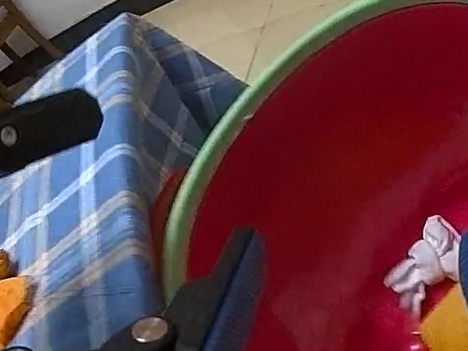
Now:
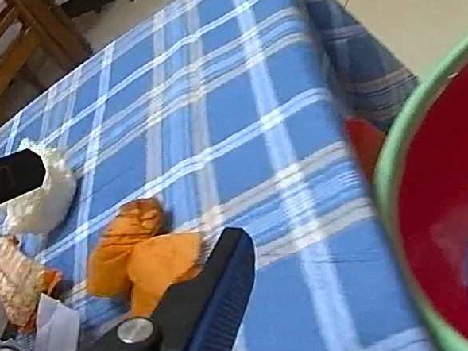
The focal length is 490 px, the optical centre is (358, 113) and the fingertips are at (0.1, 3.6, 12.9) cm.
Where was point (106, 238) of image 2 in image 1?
out of view
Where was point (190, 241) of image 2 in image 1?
[21, 283]
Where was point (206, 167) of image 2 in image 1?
[43, 221]
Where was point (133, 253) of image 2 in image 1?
out of view
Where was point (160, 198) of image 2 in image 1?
[11, 249]
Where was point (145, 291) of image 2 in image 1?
out of view
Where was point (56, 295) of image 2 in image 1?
out of view
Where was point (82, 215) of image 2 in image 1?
out of view
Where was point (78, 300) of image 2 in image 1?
out of view
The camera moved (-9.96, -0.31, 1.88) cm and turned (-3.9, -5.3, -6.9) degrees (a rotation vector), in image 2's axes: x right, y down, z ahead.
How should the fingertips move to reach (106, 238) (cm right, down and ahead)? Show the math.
Same point in image 1: out of view, so can't triangulate
Depth by eye ≈ 22.3 cm
Right of the camera ≈ -13.0 cm
Down from the camera ≈ 6.5 cm
Offset = (right, down, depth) - fingertips = (-13.0, 6.5, 22.3) - (0.1, 3.6, 12.9) = (-13.1, 2.9, 9.4) cm
If I closed now, would that point be between the fingertips? no
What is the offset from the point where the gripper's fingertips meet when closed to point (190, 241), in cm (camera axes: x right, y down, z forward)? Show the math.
Same point in image 1: (21, 283)
Lens distortion: too large to triangulate
Depth by eye ≈ 22.3 cm
Right of the camera ≈ -8.2 cm
Down from the camera ≈ 6.2 cm
Offset = (right, down, depth) - fingertips = (-8.2, 6.2, 22.3) - (0.1, 3.6, 12.9) = (-8.3, 2.6, 9.4) cm
If I closed now, would that point be between the fingertips? no
